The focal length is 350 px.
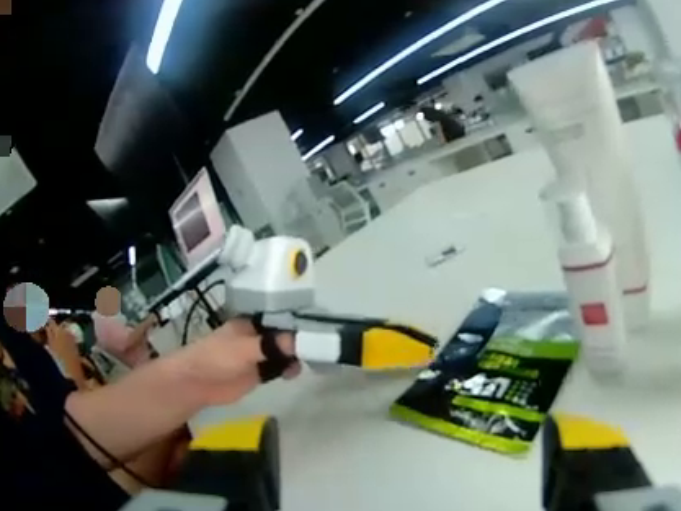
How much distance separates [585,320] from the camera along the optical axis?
0.143 meters

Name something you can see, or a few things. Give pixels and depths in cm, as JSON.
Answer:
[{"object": "green sachet", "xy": [495, 384], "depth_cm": 20.1}]

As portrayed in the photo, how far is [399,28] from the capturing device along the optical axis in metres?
3.846

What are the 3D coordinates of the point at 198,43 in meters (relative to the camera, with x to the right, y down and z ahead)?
(-1.507, -2.068, 2.716)

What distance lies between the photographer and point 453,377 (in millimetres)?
234

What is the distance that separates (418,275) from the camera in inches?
19.19

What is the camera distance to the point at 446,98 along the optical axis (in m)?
5.013

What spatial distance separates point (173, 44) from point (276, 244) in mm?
3416

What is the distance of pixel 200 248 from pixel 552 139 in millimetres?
1131

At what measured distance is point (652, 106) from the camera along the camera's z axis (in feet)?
5.140

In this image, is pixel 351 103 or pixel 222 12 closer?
pixel 222 12

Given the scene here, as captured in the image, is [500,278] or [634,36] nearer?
[500,278]

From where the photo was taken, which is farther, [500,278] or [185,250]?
[185,250]

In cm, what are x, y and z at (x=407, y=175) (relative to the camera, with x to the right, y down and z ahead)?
(59.3, -73.4, 302.7)

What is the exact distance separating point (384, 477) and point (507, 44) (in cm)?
568.8

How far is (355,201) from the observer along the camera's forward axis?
377.9 cm

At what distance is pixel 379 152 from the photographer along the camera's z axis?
17.051 ft

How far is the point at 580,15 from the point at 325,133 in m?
4.689
